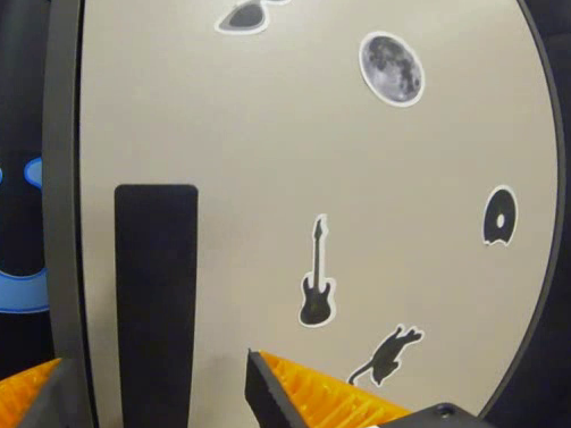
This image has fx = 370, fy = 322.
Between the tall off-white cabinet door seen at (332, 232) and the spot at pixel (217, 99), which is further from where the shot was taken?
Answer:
tall off-white cabinet door seen at (332, 232)
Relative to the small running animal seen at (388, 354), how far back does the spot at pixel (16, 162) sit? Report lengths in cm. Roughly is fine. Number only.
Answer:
26
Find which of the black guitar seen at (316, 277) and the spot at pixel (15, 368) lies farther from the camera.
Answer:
spot at pixel (15, 368)
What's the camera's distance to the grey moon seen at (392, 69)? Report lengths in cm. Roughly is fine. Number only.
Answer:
18
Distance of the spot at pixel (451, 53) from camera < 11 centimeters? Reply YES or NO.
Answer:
NO.
